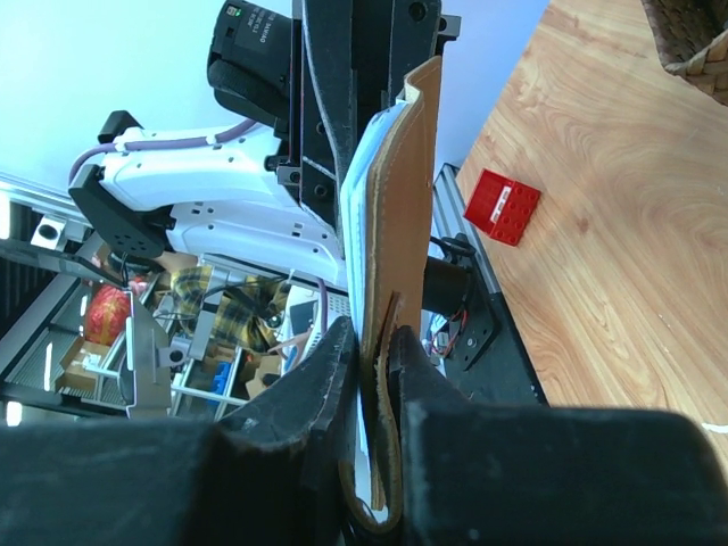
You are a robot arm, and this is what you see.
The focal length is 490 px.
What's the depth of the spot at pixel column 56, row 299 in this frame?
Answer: Roughly 4.291m.
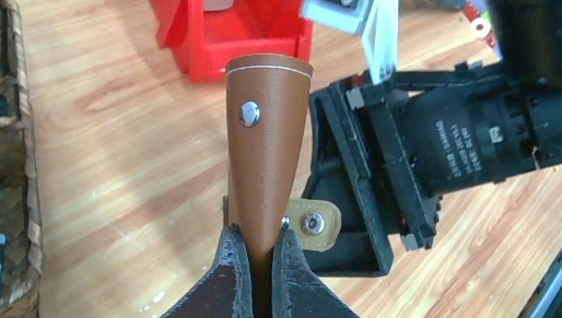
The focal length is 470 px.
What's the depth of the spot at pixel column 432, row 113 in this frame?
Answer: Roughly 0.235m.
